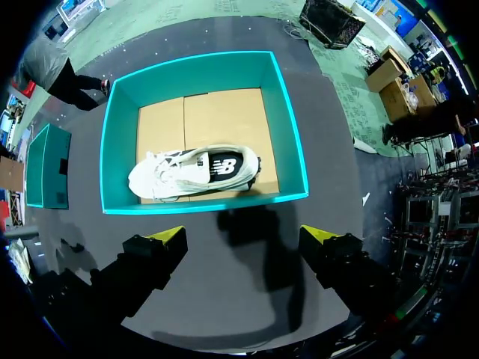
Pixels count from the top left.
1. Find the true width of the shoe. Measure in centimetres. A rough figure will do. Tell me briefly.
8 cm
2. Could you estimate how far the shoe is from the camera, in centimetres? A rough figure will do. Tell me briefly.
27 cm, roughly.
